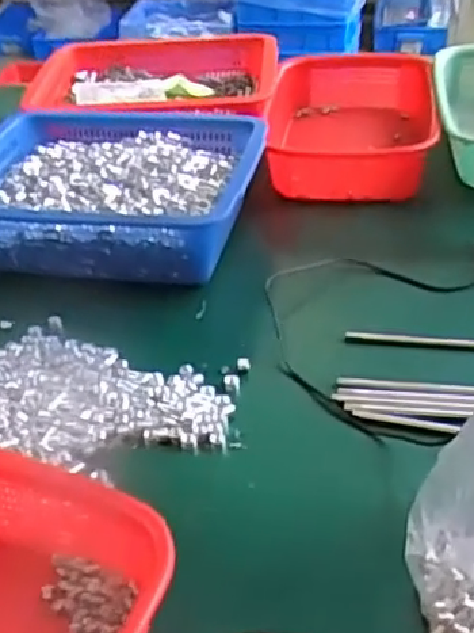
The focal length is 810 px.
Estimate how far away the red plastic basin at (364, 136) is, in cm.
106.9
